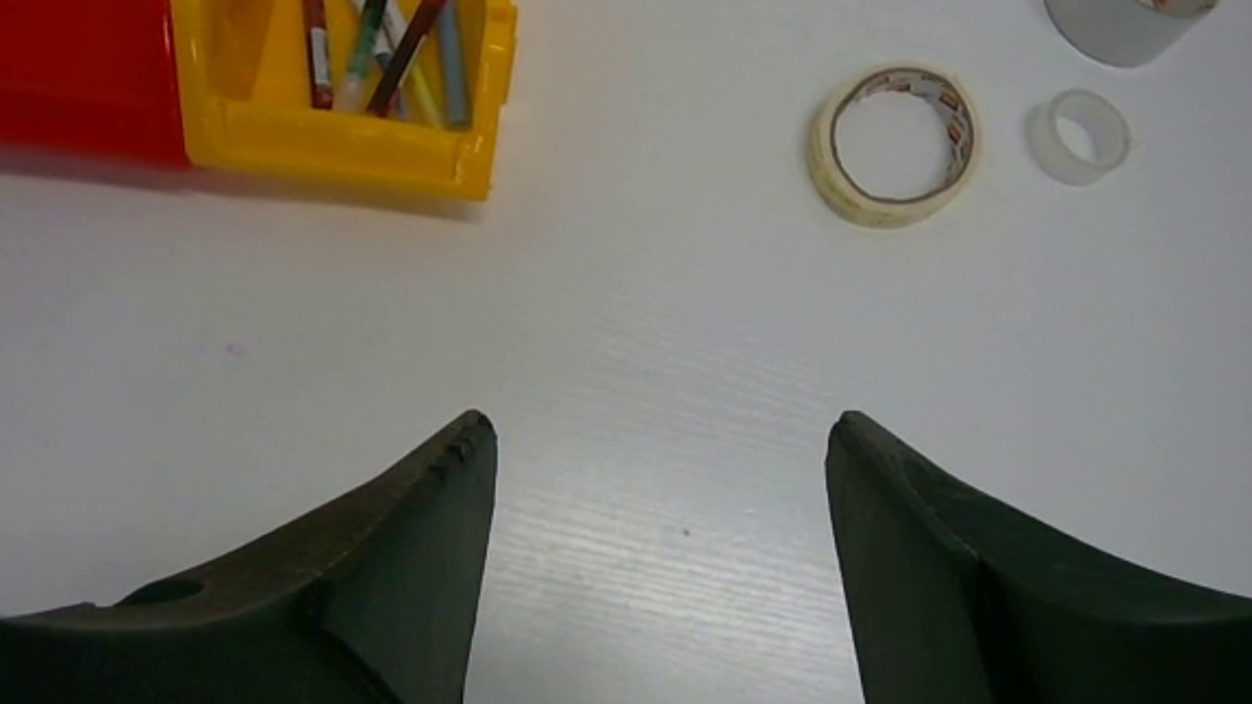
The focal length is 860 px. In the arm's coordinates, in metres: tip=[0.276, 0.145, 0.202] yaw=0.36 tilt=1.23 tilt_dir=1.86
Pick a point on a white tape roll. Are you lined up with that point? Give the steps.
White tape roll: pixel (1087, 111)
Where the gripper would land if lowered vertically: (566, 550)
Gap right in the image ≈ 0.282 m
Gap up in the image ≈ 0.237 m
Image right, in the arm's axes = (cos(yaw), sin(yaw)) = (cos(0.36), sin(0.36)) = (0.936, 0.352)
Image up, in the arm's axes = (-sin(yaw), cos(yaw)) = (-0.352, 0.936)
Move = gap right · image right + gap up · image up = 0.282 · (0.936, 0.352) + 0.237 · (-0.352, 0.936) = (0.181, 0.321) m
New position = tip + move = (0.276, 0.145) + (0.181, 0.321) = (0.457, 0.466) m
Length of the move = √(0.181² + 0.321²) = 0.369 m
Lined up (within 0.02 m)? 0.369 ≥ 0.02, so no
